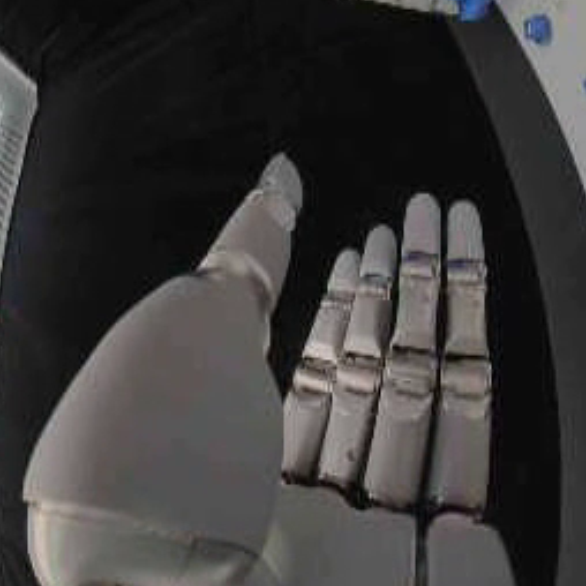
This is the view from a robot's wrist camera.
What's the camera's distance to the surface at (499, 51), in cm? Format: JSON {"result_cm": 27.6}
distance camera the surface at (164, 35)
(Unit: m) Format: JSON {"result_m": 0.960}
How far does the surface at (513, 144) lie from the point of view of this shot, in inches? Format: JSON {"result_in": 12.0}
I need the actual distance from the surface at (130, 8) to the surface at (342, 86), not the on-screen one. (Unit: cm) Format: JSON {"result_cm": 111.1}
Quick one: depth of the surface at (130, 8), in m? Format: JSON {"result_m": 1.087}
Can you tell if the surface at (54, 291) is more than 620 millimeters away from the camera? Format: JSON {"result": true}
